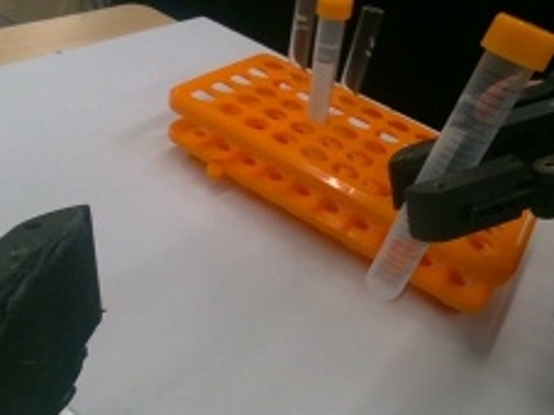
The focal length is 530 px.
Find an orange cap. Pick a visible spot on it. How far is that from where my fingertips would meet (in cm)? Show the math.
Where the fingertips would meet: pixel (320, 231), depth: about 11.2 cm
Orange cap: pixel (516, 40), depth: about 15.7 cm
Ahead = object depth - fingertip depth = 15.7 - 11.2 = 4.5 cm
Right of the fingertips: about 6.3 cm
Down from the fingertips: about -5.6 cm
Straight-line distance = sqrt(ahead^2 + right^2 + down^2) = sqrt(4.5^2 + 6.3^2 + (-5.6)^2) = 9.6 cm
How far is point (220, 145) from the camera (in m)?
0.372
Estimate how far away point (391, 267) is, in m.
0.206
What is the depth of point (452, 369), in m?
0.287
